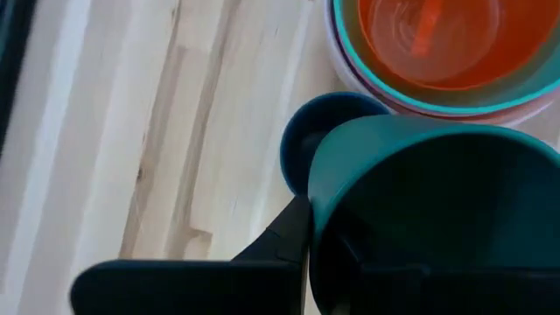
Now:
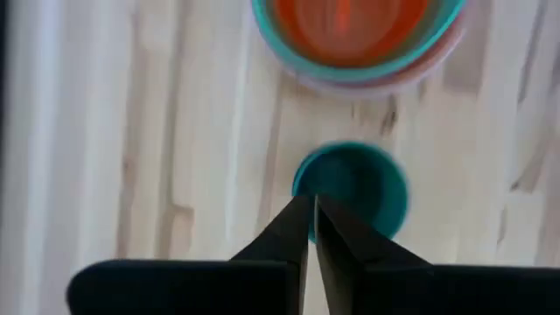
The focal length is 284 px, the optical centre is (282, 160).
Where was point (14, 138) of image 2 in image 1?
[20, 127]
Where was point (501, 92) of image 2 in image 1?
out of view
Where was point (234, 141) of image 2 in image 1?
[270, 162]
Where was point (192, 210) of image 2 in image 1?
[210, 234]
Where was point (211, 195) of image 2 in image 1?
[234, 221]
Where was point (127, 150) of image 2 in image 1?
[145, 157]
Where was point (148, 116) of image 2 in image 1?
[175, 122]
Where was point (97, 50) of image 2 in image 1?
[129, 40]
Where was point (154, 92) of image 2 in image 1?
[186, 95]
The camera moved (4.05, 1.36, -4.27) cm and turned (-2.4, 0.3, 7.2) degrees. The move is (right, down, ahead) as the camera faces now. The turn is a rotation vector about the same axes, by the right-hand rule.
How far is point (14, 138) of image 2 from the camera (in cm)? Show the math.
In image 1: (20, 127)
Lens distortion: small
Corrected for the turn = (20, 127) rotated by (2.4, -0.3, -7.2) degrees = (14, 148)
Shift in y = 148 − 138 = 10 px
Pixels from centre = 148 − 160 = -12 px
Depth = (focal length × move down − pixels from centre × move ahead) ÷ shift = (284 × 1.36 − (-12) × (-4.27)) ÷ 10 = (386.24 − 51.24) ÷ 10 = 335 ÷ 10 = 33.5 cm
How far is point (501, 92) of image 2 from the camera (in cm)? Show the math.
In image 1: out of view, so can't triangulate
Depth by eye ≈ 31.5 cm
